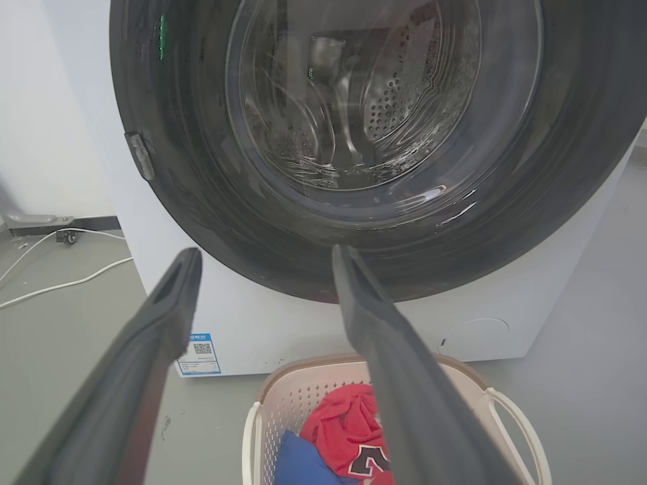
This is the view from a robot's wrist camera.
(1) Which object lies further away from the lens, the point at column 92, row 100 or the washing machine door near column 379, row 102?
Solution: the washing machine door near column 379, row 102
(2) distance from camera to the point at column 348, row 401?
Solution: 475 mm
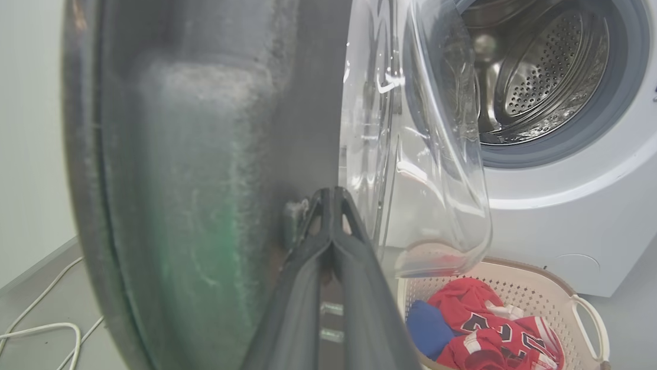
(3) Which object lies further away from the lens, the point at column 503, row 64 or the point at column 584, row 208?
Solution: the point at column 503, row 64
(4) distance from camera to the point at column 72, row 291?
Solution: 755 mm
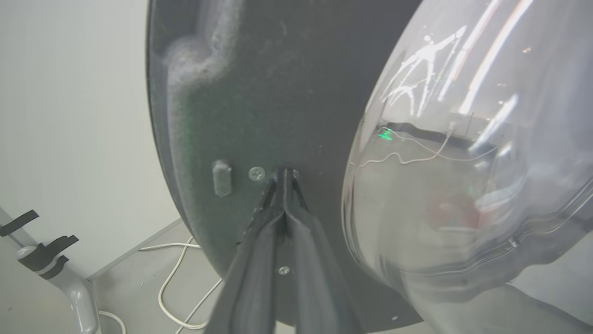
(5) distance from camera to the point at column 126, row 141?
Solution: 623 mm
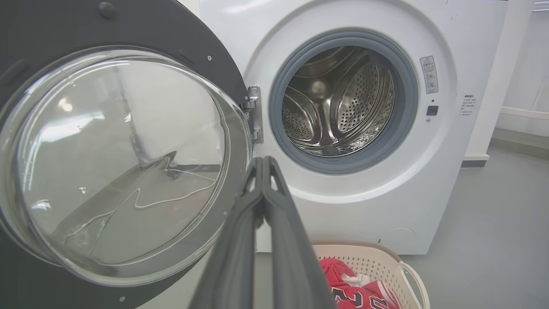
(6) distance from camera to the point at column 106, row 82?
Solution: 230 mm
